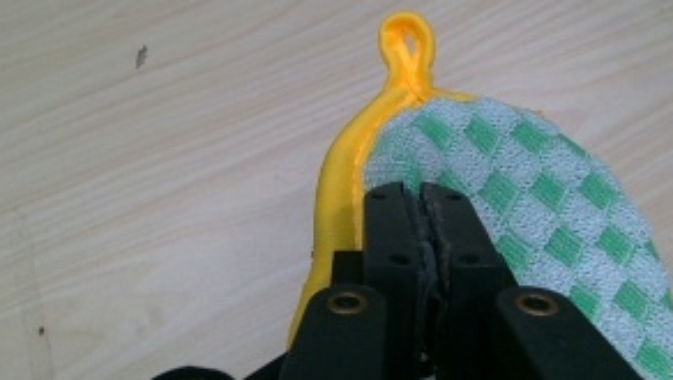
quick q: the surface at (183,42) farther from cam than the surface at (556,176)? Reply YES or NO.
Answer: YES
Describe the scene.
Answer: A black gripper reaches over a rounded fabric item with a green and pale checkered pattern, yellow trim and a yellow loop. It lies on a light wood-grain surface. A few small dark marks are visible on the surface.
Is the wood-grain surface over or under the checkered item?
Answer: Under
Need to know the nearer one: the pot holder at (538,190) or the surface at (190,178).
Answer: the pot holder at (538,190)
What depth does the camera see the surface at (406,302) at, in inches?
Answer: about 3.2 in
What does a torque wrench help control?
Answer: How tightly a fastener is turned
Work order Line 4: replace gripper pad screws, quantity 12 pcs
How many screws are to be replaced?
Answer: 12 pcs
